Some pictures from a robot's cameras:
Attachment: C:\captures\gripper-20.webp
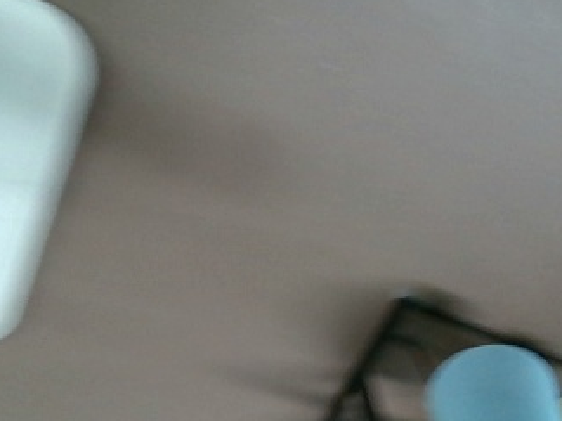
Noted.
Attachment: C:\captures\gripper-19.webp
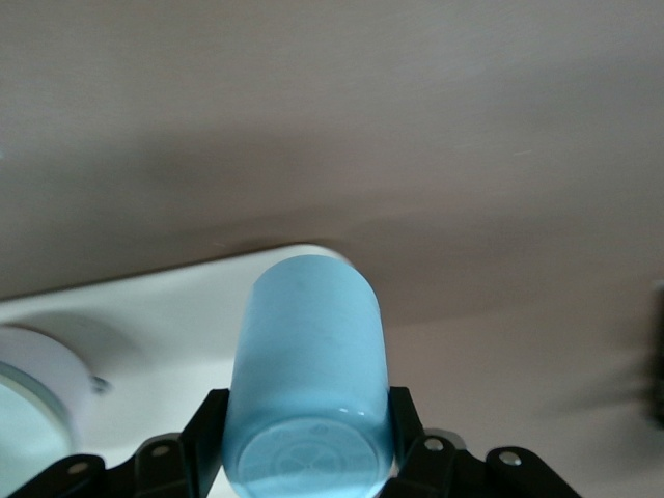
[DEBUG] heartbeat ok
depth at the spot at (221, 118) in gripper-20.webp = 39.6 cm
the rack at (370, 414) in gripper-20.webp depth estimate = 43.1 cm
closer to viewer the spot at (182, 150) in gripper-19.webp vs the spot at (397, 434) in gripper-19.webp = The spot at (397, 434) in gripper-19.webp
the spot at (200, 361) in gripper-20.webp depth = 45.9 cm
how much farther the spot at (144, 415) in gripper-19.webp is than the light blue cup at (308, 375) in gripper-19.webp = 17.5 cm
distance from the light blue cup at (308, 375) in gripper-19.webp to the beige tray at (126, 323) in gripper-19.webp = 20.1 cm
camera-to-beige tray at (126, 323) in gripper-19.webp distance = 27.5 cm
